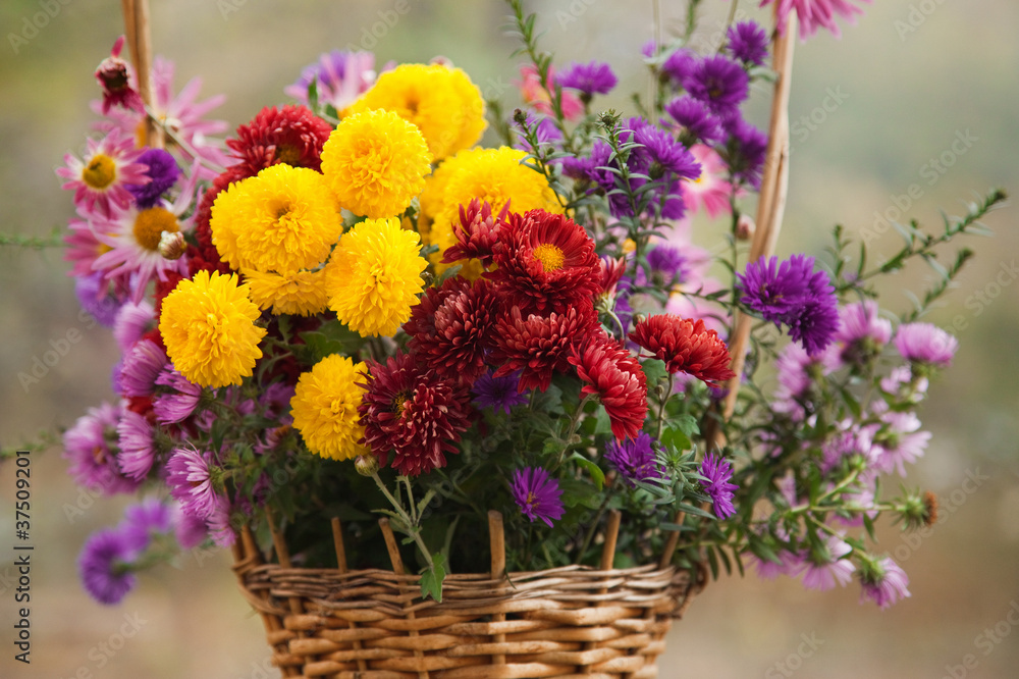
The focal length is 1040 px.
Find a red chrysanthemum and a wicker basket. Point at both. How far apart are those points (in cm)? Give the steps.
Red chrysanthemum: pixel (412, 415), depth ≈ 44.8 cm
Wicker basket: pixel (463, 618), depth ≈ 50.5 cm
Offset in the image plane ≈ 10.5 cm
Depth offset = 50.5 - 44.8 = 5.7 cm
Distance = √(offset in the image plane² + depth offset²) = √(10.5² + 5.7²) = 11.9 cm
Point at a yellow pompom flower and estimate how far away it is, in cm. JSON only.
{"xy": [484, 187], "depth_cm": 50.5}
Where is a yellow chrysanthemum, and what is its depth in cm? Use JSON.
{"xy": [431, 104], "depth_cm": 53.7}
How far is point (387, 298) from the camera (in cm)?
45.8
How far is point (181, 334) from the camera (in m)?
0.473
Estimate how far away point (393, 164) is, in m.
0.475
